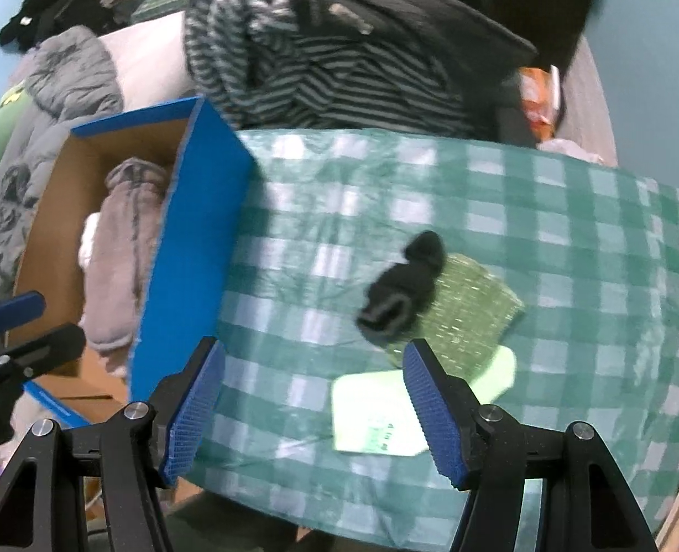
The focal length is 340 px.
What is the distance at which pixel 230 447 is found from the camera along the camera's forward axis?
285 mm

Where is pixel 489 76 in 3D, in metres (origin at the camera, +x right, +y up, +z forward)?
(0.205, 0.260, 0.367)

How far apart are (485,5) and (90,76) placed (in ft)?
3.882

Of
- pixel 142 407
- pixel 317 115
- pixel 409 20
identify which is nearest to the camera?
pixel 142 407

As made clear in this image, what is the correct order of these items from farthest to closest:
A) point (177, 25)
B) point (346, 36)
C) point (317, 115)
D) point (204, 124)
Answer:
point (177, 25) → point (317, 115) → point (346, 36) → point (204, 124)

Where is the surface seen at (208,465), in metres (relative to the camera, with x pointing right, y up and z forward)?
(-0.125, -0.190, 0.283)

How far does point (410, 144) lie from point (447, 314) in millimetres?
172

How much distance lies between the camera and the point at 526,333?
10.30 inches

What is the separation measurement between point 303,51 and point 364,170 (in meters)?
0.286

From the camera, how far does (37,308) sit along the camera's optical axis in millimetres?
148

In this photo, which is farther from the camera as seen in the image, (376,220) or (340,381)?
(376,220)

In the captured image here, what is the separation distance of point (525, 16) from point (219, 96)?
2.892 ft

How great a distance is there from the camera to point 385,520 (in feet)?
0.801

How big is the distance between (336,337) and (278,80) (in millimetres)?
422

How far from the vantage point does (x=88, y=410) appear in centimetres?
25.0

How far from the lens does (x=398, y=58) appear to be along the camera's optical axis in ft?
1.397

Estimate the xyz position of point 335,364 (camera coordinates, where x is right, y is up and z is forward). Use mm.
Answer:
(-2, -76, 288)

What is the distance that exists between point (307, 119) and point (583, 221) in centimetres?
45.9

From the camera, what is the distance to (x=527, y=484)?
22.7 cm

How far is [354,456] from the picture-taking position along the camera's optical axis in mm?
265

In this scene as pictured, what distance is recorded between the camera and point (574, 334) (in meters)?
0.251

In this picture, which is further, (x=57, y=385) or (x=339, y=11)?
(x=339, y=11)

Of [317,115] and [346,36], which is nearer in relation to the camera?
[346,36]
